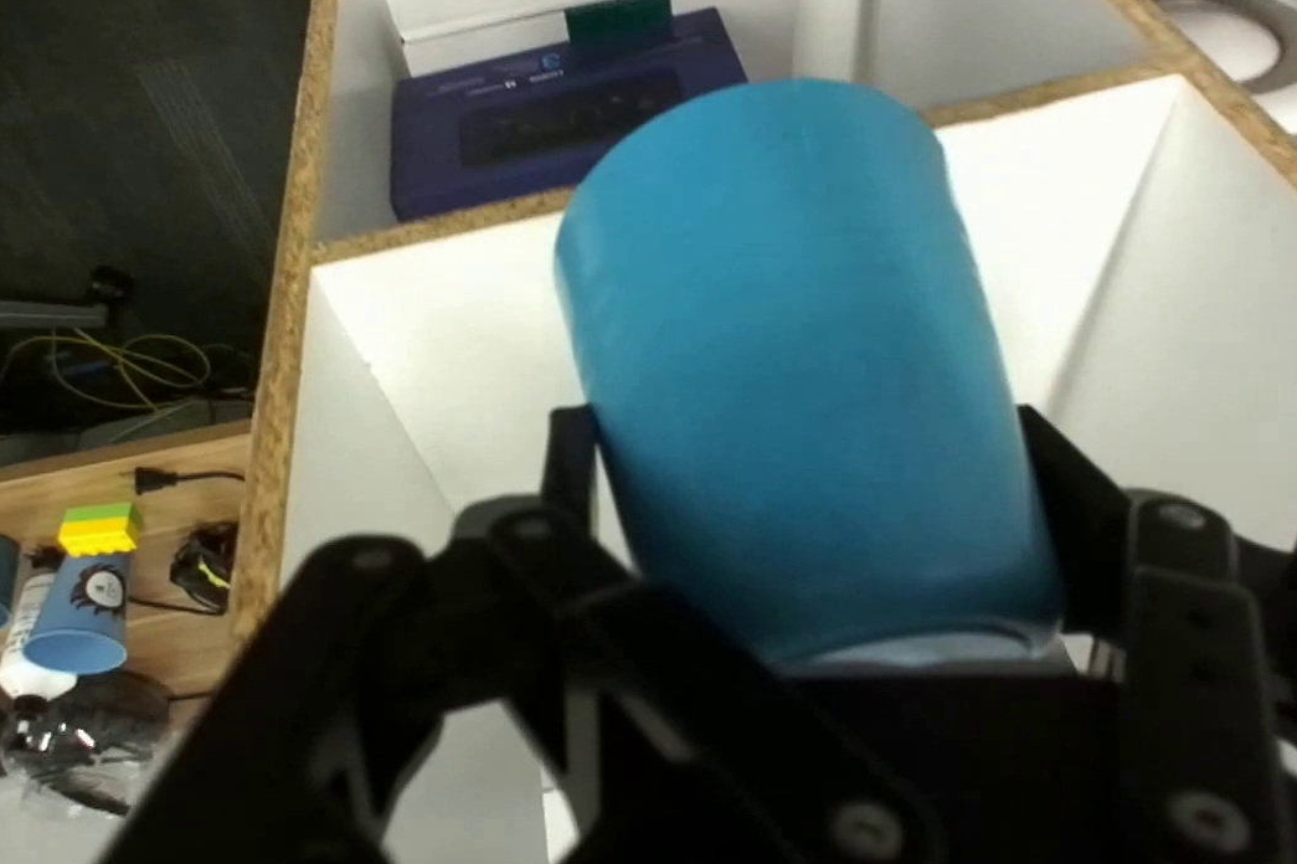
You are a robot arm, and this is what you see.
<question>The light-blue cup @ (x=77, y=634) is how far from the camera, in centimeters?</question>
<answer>About 77.4 cm from the camera.</answer>
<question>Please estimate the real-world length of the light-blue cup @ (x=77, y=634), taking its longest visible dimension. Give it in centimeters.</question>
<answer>That's around 10.4 cm.</answer>
